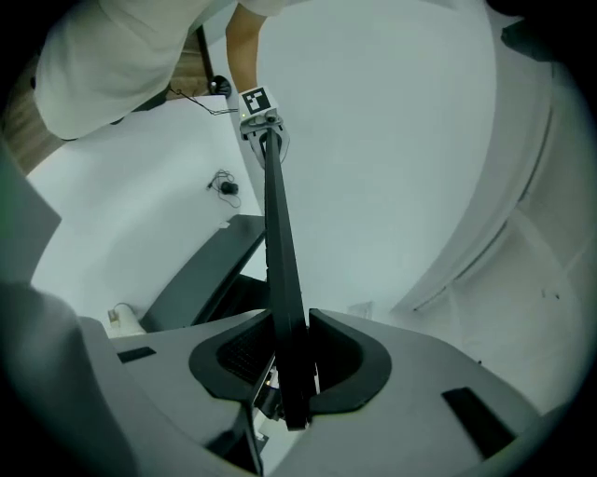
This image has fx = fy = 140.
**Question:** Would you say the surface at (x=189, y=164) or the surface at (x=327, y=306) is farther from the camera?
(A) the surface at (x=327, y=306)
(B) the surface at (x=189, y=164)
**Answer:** A

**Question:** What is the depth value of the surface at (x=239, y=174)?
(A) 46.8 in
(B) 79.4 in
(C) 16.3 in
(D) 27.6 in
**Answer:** D

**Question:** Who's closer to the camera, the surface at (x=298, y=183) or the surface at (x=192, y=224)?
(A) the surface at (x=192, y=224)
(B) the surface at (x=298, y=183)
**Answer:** A

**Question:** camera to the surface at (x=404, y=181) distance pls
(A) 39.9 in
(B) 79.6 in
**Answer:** A

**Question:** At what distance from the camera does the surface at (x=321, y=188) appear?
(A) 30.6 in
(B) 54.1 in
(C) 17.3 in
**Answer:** B

